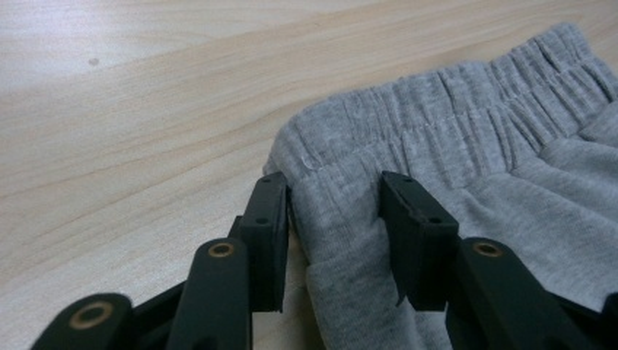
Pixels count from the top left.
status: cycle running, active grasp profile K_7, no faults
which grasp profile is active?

The active grasp profile is K_7.

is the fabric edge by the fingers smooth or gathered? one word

Gathered

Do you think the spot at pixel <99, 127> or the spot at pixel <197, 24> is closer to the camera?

the spot at pixel <99, 127>

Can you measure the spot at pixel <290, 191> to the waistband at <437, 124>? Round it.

9 cm

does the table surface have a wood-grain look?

Yes, it has a light wood-grain look.

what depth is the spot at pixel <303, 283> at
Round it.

10 cm

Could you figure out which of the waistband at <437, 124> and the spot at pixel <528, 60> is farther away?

the spot at pixel <528, 60>

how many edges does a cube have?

A cube has 12 edges.

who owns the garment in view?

Can't tell who owns it from a photo.

